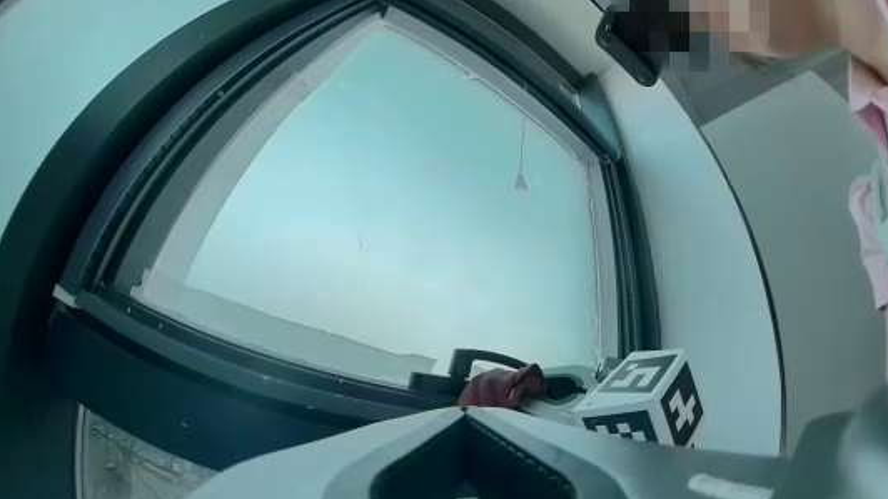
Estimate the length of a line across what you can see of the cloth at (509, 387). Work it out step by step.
Actual size ≈ 9.0 cm
Endpoints: (461, 393), (544, 384)
Apparent size = √((544 − 461)² + (393 − 384)²) = 83 px
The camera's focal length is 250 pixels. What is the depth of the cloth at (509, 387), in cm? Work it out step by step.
Depth = focal length × actual size ÷ apparent size = 250 × 9.0 ÷ 83 = 27.1 cm
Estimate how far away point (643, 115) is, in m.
0.659
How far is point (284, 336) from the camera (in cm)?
24.2
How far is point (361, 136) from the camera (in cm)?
34.6
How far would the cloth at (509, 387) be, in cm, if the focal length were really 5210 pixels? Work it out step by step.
Depth = focal length × actual size ÷ apparent size = 5210 × 9.0 ÷ 83 = 564.9 cm
